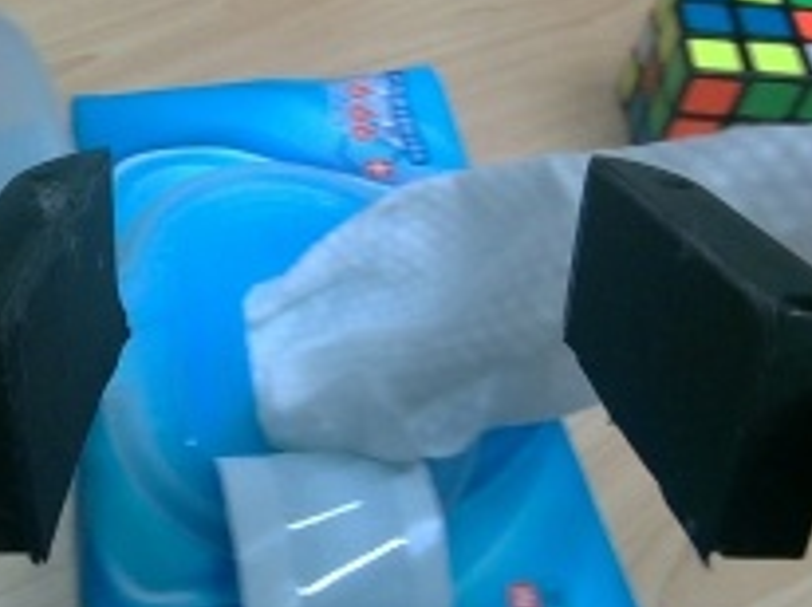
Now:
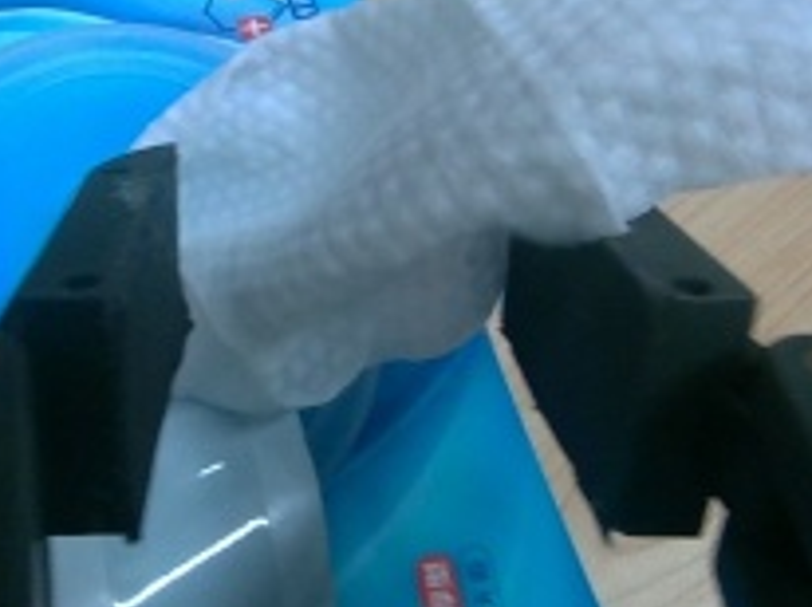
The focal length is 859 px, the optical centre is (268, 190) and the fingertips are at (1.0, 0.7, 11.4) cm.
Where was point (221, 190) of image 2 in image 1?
[362, 295]
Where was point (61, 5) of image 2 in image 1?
[228, 145]
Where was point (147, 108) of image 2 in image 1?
[307, 231]
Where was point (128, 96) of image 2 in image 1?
[285, 220]
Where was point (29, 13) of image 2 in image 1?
[206, 150]
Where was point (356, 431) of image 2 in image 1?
[463, 485]
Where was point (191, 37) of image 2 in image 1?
[330, 174]
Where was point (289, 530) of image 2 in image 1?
[421, 549]
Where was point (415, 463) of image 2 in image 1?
[507, 514]
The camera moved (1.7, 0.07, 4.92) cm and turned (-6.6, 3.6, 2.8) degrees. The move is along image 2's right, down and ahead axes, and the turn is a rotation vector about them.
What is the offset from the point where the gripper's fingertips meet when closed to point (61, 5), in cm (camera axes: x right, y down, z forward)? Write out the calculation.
Same point in image 1: (228, 145)
Lens distortion: small
With the camera's turn undone = (228, 145) rotated by (6.6, -3.6, -2.8) degrees = (168, 48)
Disparity in x = 168 − 61 = 107 px
Pixels from centre = 168 − 268 = -100 px
Depth = (focal length × move right − pixels from centre × move ahead) / disparity = (859 × 1.7 − (-100) × 4.92) / 107 = (1460.3 − (-492)) / 107 = 1952.3 / 107 = 18.2 cm
Right of the camera = (x − centre x) × depth / focal length = (61 − 268) × 18.2 / 859 = -4.4 cm
Down from the camera = (y − centre y) × depth / focal length = (5 − 190) × 18.2 / 859 = -3.9 cm
From the fingertips = (right, down, depth) − fingertips = (-4.4, -3.9, 18.2) − (1.0, 0.7, 11.4) = (-5.4, -4.6, 6.8) cm
Would the fingertips close on that exact spot? no
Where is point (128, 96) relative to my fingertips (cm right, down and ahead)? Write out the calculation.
Same point in image 1: (285, 220)
Lens distortion: small
With the camera's turn undone = (285, 220) rotated by (6.6, -3.6, -2.8) degrees = (230, 121)
Disparity in x = 230 − 128 = 102 px
Pixels from centre = 230 − 268 = -38 px
Depth = (focal length × move right − pixels from centre × move ahead) / disparity = (859 × 1.7 − (-38) × 4.92) / 102 = (1460.3 − (-186.96)) / 102 = 1647.26 / 102 = 16.1 cm
Right of the camera = (x − centre x) × depth / focal length = (128 − 268) × 16.1 / 859 = -2.6 cm
Down from the camera = (y − centre y) × depth / focal length = (96 − 190) × 16.1 / 859 = -1.8 cm
From the fingertips = (right, down, depth) − fingertips = (-2.6, -1.8, 16.1) − (1.0, 0.7, 11.4) = (-3.6, -2.5, 4.7) cm
Would the fingertips close on that exact spot? no
